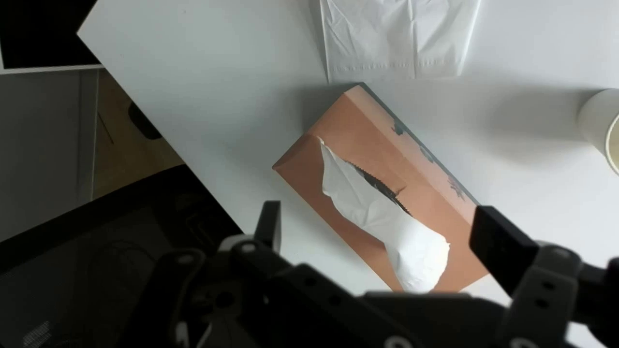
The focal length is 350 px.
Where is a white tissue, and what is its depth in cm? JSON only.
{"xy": [416, 245], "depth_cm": 26.0}
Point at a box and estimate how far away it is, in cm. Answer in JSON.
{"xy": [360, 128], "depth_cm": 34.8}
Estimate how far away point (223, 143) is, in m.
0.54
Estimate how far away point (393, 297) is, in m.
0.10
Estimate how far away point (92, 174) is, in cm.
165.1
